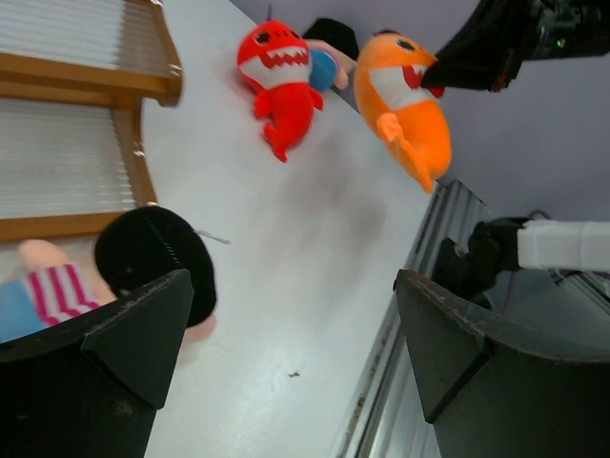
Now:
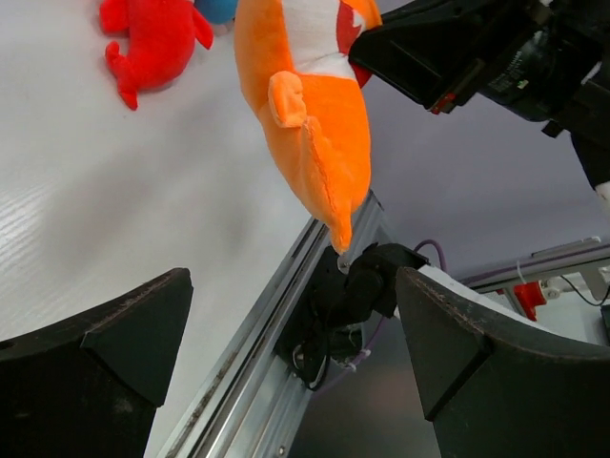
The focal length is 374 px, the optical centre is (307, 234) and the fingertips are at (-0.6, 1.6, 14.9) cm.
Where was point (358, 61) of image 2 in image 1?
[433, 84]
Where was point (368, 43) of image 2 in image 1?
[433, 72]
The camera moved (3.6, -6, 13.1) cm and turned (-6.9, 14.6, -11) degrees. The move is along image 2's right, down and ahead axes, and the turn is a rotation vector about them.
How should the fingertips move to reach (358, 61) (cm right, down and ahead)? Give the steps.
Same point in image 1: (433, 84)
Lens distortion: small
Corrected for the turn = (433, 84) rotated by (6.9, -14.6, 11) degrees = (367, 58)
Disparity in x = 367 − 358 = 9 px, too small to triangulate
Depth ≈ 26.8 cm
Right of the camera = (x − centre x) × depth ÷ focal length = (358 − 307) × 26.8 ÷ 374 = 3.7 cm
Down from the camera = (y − centre y) × depth ÷ focal length = (61 − 234) × 26.8 ÷ 374 = -12.4 cm
From the fingertips = (right, down, depth) − fingertips = (3.7, -12.4, 26.8) − (-0.6, 1.6, 14.9) = (4.3, -14.0, 11.9) cm
Between the fingers? no
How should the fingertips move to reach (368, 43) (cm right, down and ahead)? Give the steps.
Same point in image 1: (433, 72)
Lens distortion: too large to triangulate
Depth ≈ 25.9 cm
Right of the camera = (x − centre x) × depth ÷ focal length = (368 − 307) × 25.9 ÷ 374 = 4.2 cm
Down from the camera = (y − centre y) × depth ÷ focal length = (43 − 234) × 25.9 ÷ 374 = -13.2 cm
From the fingertips = (right, down, depth) − fingertips = (4.2, -13.2, 25.9) − (-0.6, 1.6, 14.9) = (4.8, -14.8, 11.0) cm
Between the fingers? no
